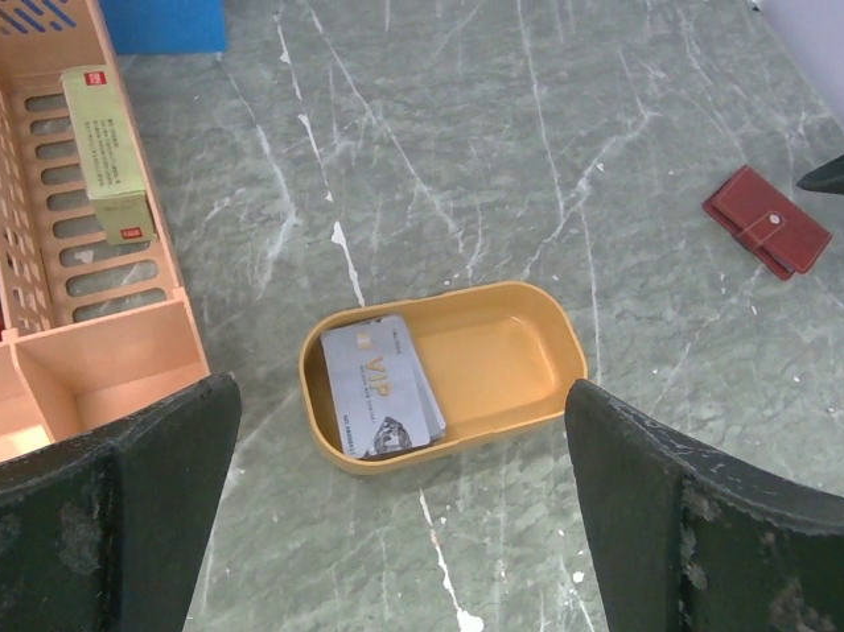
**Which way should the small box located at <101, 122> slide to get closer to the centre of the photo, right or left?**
Right

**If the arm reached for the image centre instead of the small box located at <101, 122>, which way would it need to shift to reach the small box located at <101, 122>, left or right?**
Left

